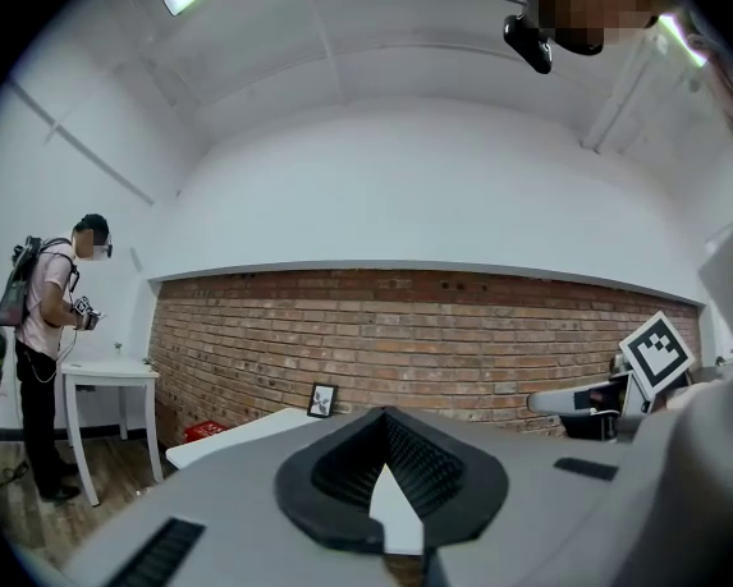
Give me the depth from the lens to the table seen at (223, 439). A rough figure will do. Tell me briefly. I'd estimate 39 centimetres.
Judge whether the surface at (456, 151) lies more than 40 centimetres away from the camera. Yes
